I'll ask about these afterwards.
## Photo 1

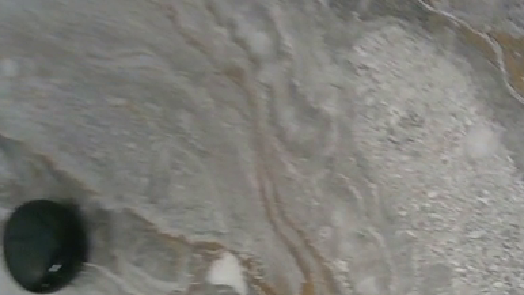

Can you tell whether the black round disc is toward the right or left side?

left

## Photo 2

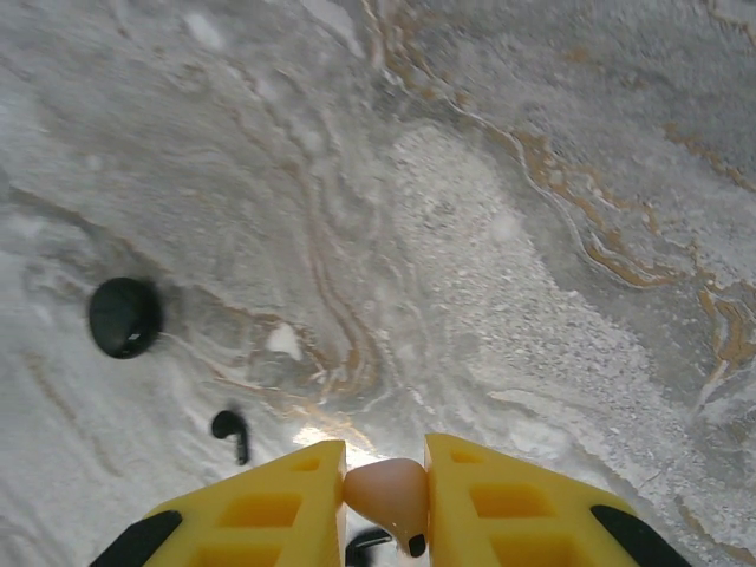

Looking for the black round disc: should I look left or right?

left

